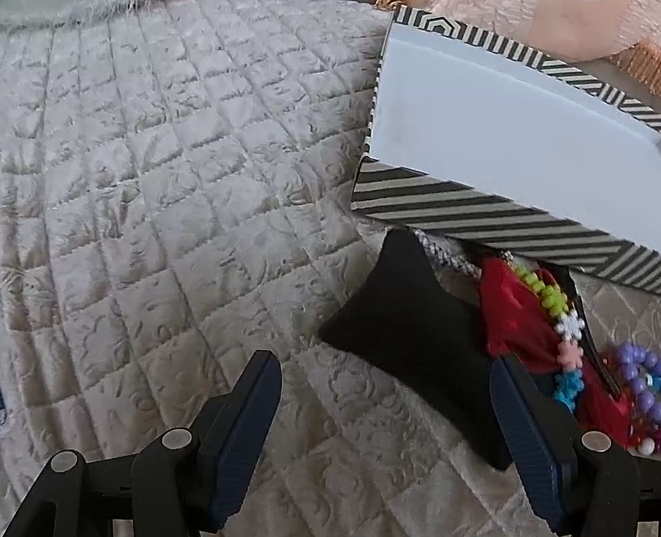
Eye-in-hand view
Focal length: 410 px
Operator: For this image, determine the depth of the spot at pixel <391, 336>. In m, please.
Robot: 0.148 m
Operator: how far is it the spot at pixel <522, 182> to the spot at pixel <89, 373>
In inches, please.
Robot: 10.5 in
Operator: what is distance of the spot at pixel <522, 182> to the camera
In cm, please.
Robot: 24.5 cm
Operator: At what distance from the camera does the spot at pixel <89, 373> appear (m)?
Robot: 0.149 m
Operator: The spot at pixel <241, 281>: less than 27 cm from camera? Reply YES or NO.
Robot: YES
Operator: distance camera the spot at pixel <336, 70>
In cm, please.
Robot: 28.9 cm
